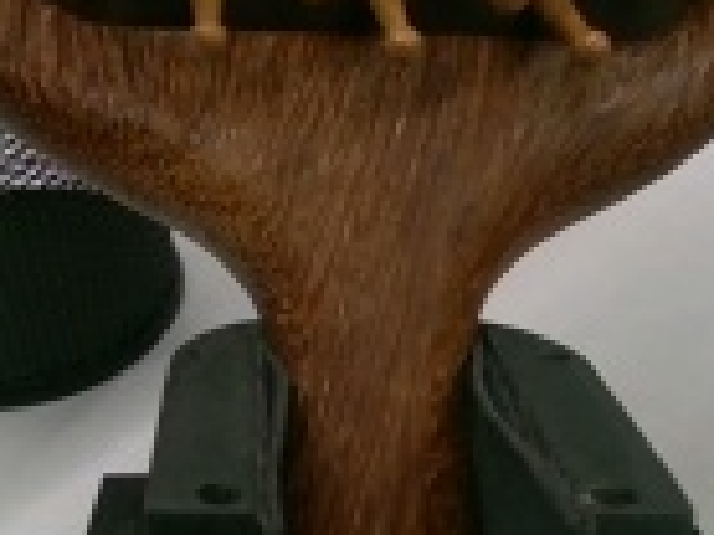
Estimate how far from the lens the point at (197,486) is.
7.0 centimeters or so.
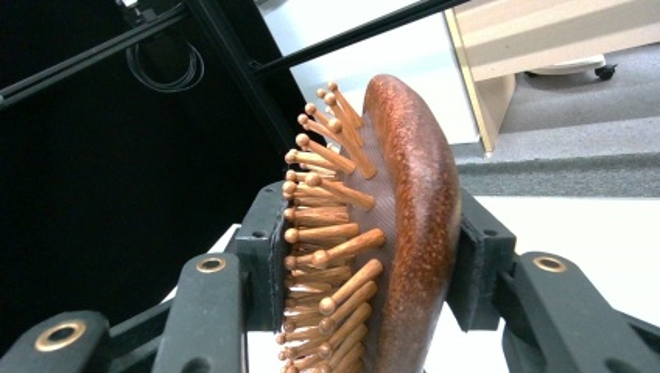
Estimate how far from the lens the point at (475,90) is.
127.1 centimeters or so.
